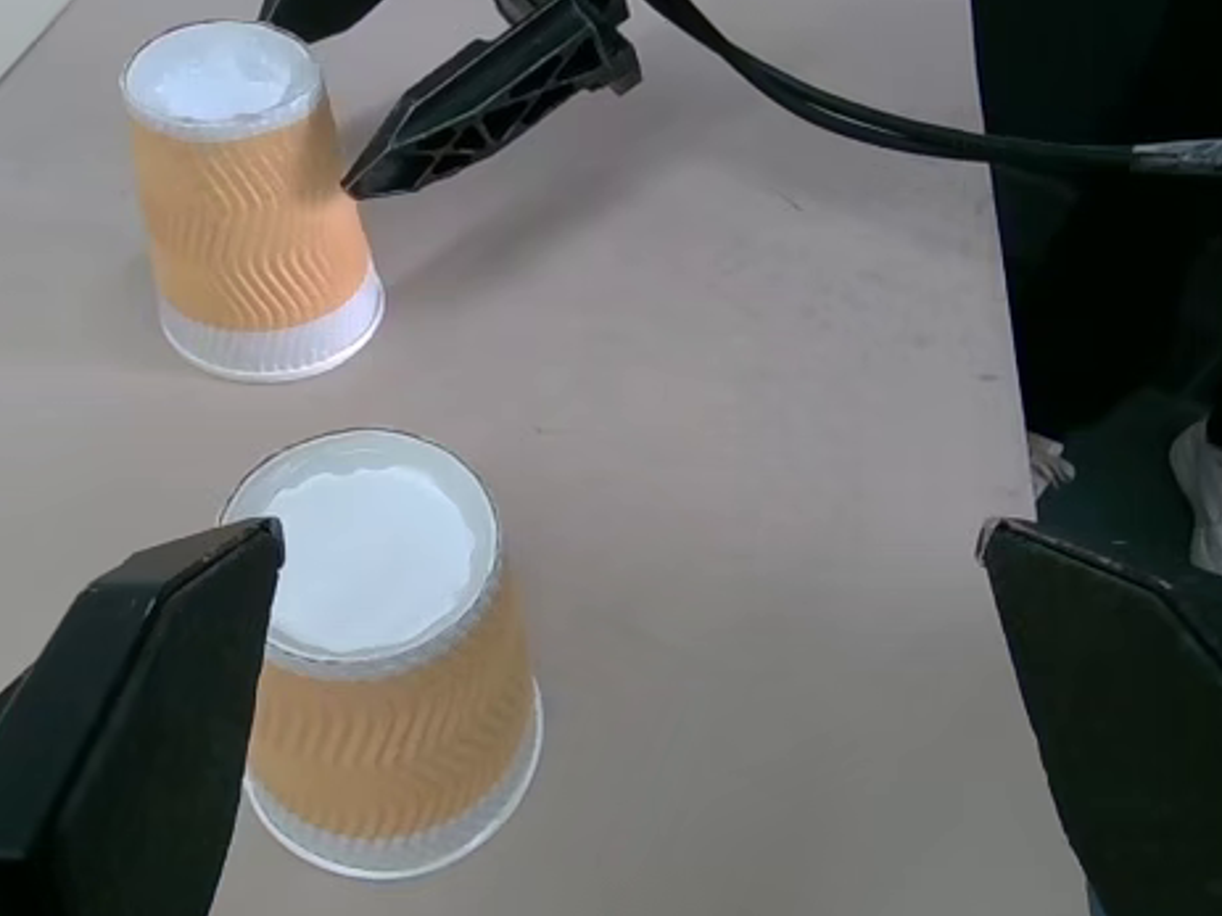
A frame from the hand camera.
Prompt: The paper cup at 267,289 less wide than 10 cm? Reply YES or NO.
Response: YES

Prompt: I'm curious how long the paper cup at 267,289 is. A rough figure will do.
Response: Around 10 cm, longest side.

